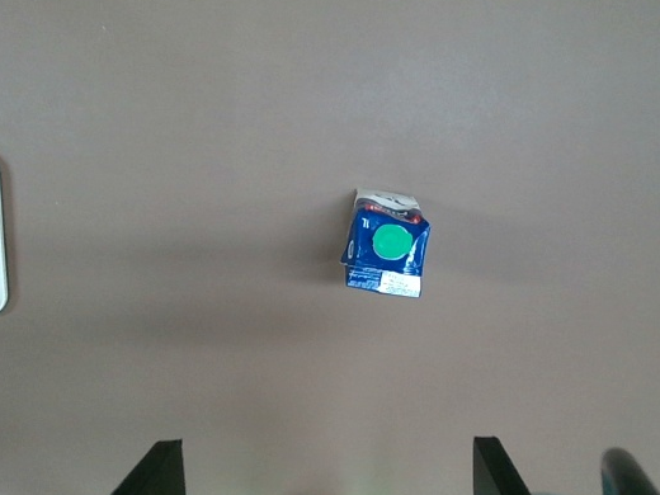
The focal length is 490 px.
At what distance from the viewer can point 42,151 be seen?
0.64 m

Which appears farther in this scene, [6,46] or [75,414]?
[75,414]

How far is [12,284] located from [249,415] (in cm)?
36.2

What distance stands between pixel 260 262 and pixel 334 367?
179 millimetres

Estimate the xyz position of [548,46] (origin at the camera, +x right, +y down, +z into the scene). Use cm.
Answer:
(27.1, -24.9, 59.8)

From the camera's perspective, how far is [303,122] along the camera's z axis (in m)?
0.62

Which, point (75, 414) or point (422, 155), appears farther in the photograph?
point (75, 414)

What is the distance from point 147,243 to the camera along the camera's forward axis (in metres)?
0.66

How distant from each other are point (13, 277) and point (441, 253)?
1.863 ft

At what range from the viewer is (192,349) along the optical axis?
0.68m

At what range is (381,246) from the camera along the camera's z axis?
44.6 cm

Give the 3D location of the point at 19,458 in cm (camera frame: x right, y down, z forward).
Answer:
(-44.7, 30.5, 71.9)

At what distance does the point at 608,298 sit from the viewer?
0.65 meters

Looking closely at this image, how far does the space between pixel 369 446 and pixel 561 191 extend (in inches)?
17.54

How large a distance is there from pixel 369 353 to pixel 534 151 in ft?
1.14

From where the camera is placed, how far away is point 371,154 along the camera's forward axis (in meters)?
0.63

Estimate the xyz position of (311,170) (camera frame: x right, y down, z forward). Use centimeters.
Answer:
(-2.3, -9.8, 63.5)

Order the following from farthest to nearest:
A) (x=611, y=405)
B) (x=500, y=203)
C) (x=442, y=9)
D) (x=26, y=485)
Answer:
(x=26, y=485), (x=611, y=405), (x=500, y=203), (x=442, y=9)

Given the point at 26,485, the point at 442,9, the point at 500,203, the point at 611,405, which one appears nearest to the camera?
the point at 442,9

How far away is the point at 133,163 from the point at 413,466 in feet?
1.88

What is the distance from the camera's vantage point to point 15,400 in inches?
27.67

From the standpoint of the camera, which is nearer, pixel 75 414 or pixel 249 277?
pixel 249 277

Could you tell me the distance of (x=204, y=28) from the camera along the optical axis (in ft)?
2.00
